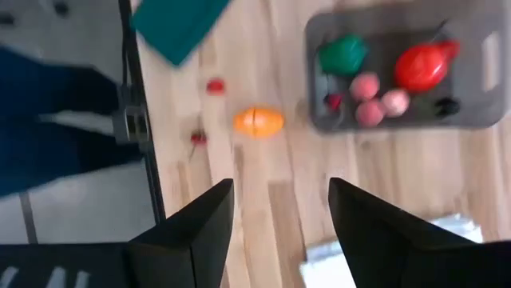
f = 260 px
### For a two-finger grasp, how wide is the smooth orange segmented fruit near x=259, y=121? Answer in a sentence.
It measures about 1.6in.

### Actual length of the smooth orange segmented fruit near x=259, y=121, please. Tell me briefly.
Estimated 2.8in.

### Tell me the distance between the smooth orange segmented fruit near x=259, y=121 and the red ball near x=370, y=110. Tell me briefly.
Roughly 5.7in in a straight line.

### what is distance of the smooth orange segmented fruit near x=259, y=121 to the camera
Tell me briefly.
Close to 14.0in.

